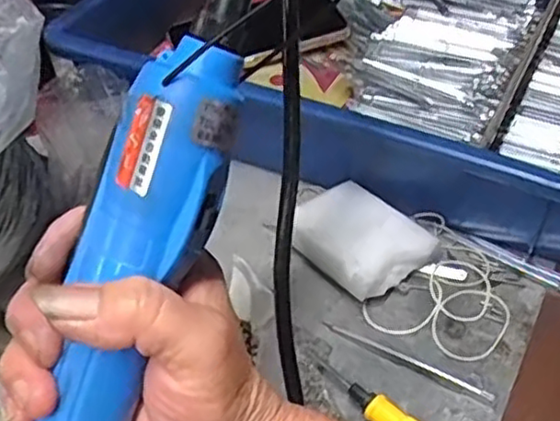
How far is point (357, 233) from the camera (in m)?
0.427
